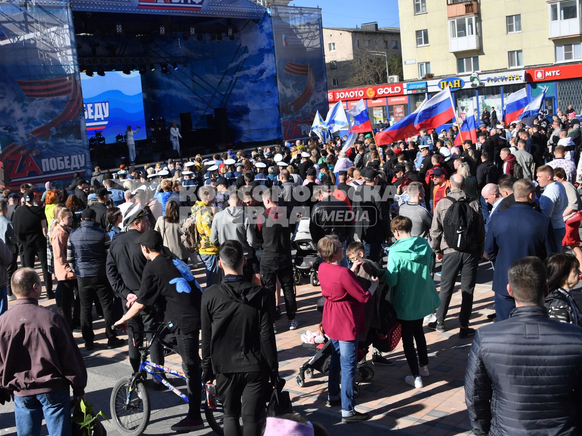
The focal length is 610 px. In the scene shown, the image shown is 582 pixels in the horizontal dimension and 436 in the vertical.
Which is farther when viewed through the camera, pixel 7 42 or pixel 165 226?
pixel 7 42

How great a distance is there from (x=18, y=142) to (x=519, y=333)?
17328 mm

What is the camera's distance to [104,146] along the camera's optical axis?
25.6 metres

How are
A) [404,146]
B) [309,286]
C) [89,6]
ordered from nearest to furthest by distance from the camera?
[309,286] → [404,146] → [89,6]

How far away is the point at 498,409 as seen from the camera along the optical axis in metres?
3.10

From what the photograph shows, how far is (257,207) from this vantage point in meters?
7.62

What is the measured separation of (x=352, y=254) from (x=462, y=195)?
7.61ft

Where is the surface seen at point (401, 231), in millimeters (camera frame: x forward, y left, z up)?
(5733, -1024, -126)

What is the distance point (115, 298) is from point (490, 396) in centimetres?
535

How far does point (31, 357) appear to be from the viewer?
390 centimetres

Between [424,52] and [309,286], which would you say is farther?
[424,52]

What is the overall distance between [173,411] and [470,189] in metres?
6.52

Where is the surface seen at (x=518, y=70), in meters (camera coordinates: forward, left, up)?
(36.26, -13.28, 8.63)

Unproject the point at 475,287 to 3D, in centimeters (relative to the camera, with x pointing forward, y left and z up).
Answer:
(859, -254, -96)

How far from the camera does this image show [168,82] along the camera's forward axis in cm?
2965

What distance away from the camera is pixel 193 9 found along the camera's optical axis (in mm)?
22975

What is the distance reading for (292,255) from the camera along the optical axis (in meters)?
9.39

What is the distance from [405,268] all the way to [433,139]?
447 inches

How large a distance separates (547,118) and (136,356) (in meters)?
27.6

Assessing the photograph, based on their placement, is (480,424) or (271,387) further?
(271,387)

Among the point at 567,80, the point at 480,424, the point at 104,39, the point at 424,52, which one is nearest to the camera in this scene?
the point at 480,424

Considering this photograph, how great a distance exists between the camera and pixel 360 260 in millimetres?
5347

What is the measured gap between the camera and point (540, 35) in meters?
37.9
